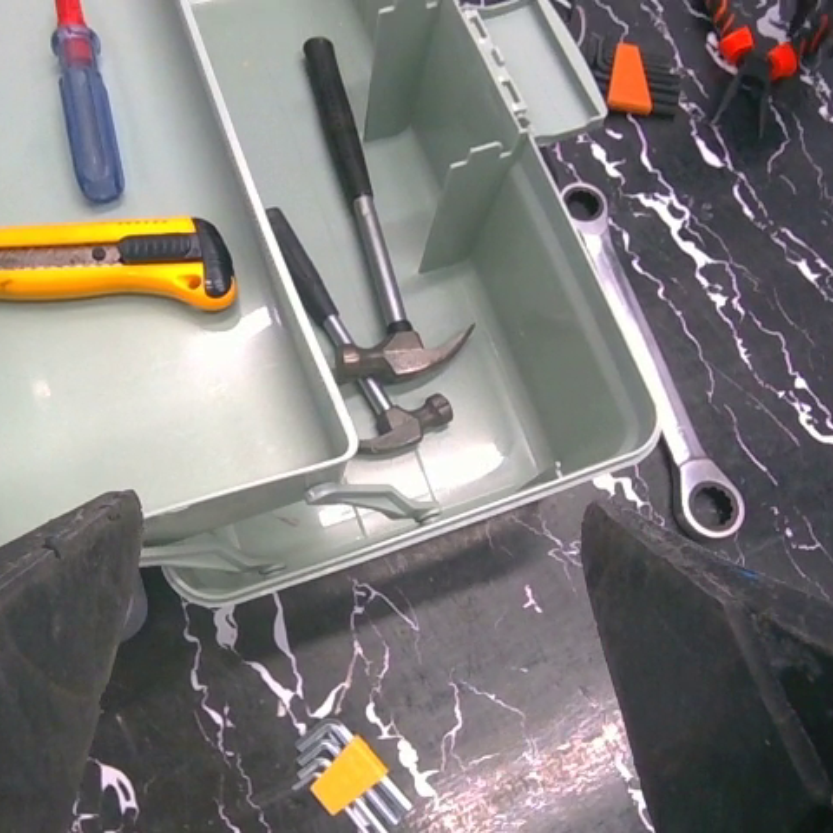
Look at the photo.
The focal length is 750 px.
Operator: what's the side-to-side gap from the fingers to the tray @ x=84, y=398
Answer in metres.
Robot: left 0.106
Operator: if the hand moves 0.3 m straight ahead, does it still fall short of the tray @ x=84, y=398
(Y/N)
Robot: N.
